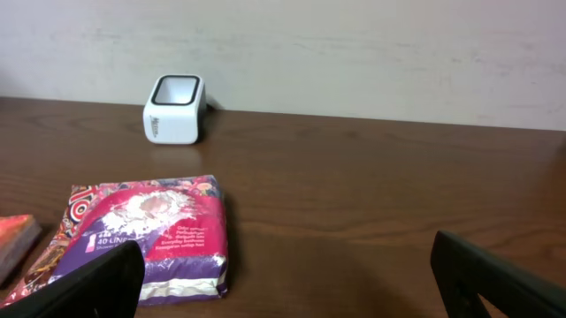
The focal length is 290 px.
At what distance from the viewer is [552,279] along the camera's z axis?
0.923ft

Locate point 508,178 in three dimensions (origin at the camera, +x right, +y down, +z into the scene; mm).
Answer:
(347, 32, 432)

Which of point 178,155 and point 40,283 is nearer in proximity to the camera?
point 40,283

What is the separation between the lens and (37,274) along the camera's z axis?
0.24 metres

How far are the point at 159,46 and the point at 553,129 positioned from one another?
2.675 ft

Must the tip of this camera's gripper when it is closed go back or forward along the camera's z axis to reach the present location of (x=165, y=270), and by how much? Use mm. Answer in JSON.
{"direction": "forward", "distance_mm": 125}

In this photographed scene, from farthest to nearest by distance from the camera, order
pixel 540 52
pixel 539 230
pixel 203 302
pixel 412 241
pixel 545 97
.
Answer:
pixel 545 97
pixel 540 52
pixel 539 230
pixel 412 241
pixel 203 302

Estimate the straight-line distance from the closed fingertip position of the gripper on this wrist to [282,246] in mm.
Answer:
220

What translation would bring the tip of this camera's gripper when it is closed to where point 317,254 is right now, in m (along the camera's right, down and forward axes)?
(0.038, 0.066, 0.204)

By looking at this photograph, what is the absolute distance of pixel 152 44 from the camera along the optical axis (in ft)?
1.85

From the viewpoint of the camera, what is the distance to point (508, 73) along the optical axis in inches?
21.08

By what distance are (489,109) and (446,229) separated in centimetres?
37.4

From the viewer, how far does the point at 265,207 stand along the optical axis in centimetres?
35.8

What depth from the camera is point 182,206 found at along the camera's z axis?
26.1cm

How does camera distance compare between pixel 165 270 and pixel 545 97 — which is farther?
pixel 545 97

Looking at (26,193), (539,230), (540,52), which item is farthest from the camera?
(540,52)

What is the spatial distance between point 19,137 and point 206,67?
34.6 cm

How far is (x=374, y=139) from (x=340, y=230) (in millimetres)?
255

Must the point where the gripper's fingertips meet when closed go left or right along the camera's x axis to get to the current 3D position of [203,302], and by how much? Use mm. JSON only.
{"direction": "left", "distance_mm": 67}

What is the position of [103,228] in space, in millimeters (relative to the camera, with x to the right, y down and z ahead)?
(-149, 60, 240)

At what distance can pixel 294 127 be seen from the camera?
21.94 inches

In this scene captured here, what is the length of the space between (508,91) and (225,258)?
2.035 feet

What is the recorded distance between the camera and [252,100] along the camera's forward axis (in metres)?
0.61

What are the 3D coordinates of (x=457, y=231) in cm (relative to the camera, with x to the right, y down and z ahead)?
(20.7, 8.7, 33.3)

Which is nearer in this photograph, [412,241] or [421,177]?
[412,241]

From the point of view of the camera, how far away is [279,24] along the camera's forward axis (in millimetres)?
528

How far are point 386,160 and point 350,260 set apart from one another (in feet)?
0.73
